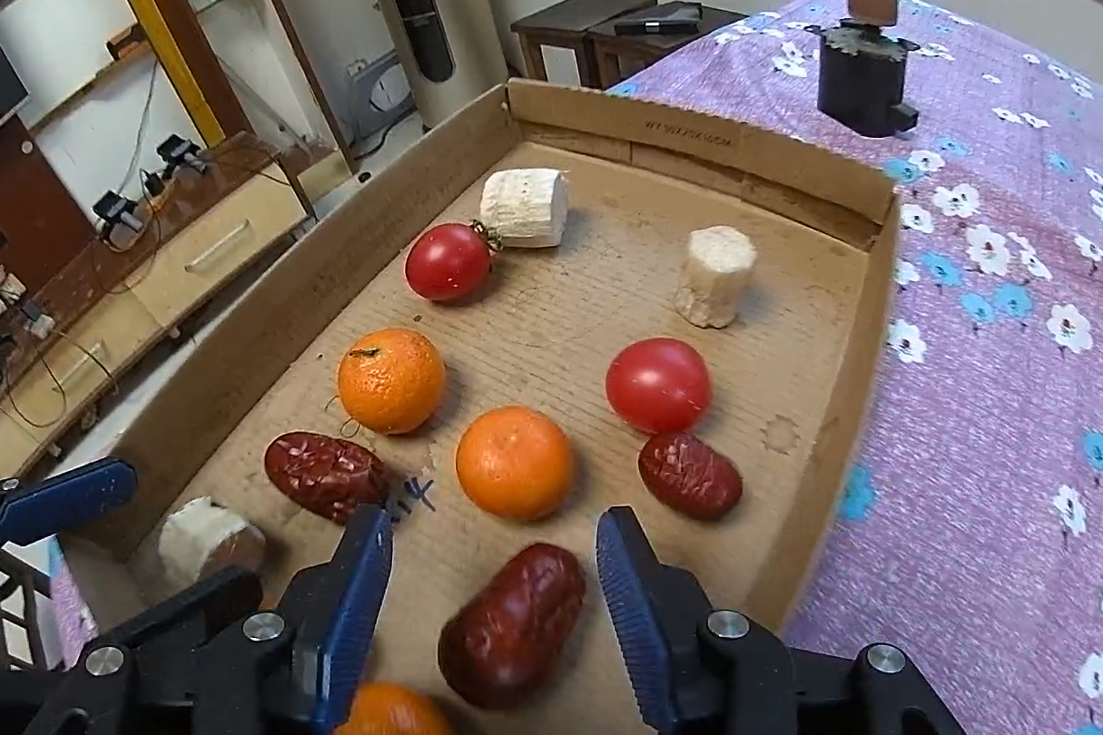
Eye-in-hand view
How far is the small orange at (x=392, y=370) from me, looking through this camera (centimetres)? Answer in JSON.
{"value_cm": 17.3}
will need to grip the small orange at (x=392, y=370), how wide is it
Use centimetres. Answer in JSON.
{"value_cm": 3.5}
